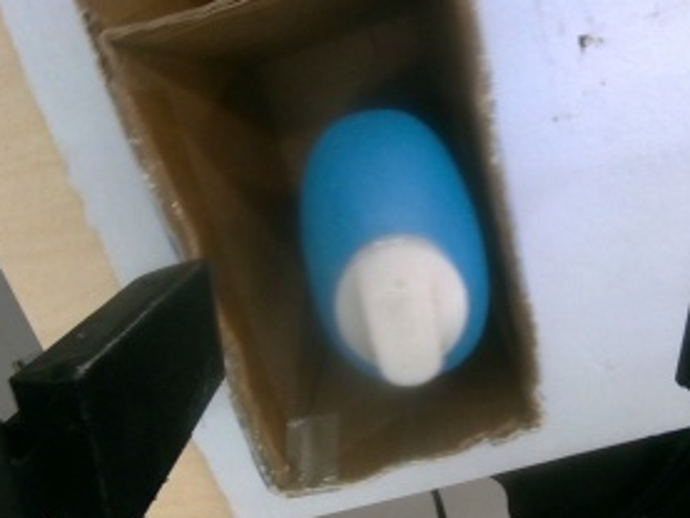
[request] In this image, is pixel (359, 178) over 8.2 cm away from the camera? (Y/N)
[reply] Y.
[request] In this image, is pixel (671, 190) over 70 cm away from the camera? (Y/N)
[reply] N.
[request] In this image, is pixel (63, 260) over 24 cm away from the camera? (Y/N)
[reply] Y.
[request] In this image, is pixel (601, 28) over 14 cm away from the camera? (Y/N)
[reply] Y.
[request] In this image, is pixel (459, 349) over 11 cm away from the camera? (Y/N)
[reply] Y.
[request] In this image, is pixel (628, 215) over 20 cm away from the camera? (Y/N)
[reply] Y.
